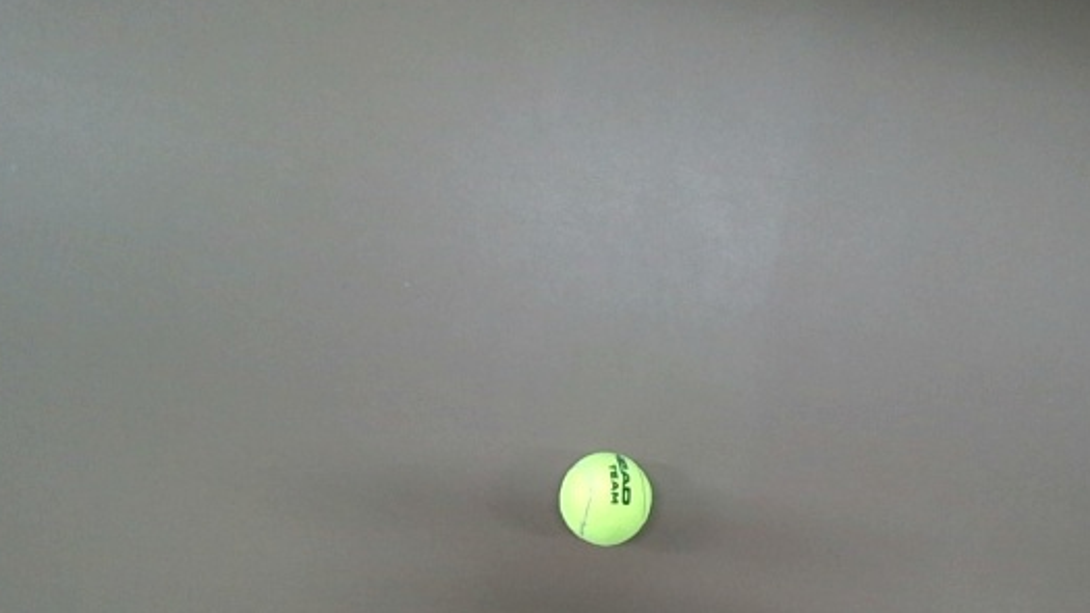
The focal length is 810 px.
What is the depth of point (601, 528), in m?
0.557
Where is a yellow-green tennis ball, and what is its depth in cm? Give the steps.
Location: (603, 491)
Endpoints: (559, 499), (650, 499)
Size in pixels = 650 - 559 = 91 px
True size ≈ 6.4 cm
Distance from the camera = focal length · true size / size in pixels = 810 · 6.4 / 91 = 57.0 cm
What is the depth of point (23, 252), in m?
0.600
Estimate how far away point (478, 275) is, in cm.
59.9
